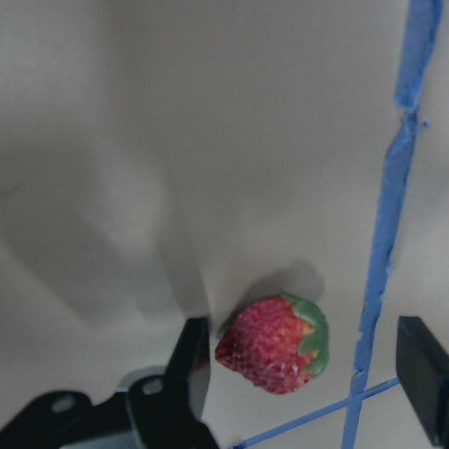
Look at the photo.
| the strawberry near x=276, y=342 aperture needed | 3 centimeters |
